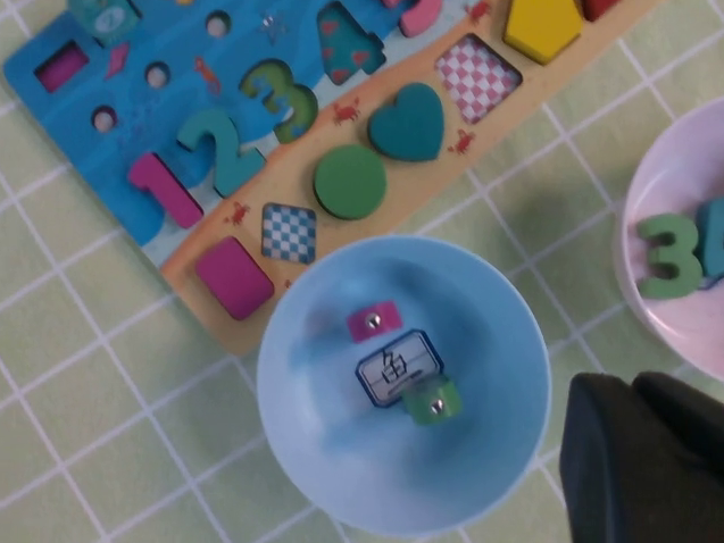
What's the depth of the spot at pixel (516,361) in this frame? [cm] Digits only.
30.2

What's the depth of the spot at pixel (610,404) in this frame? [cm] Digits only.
9.8

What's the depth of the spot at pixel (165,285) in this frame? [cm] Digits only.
34.4

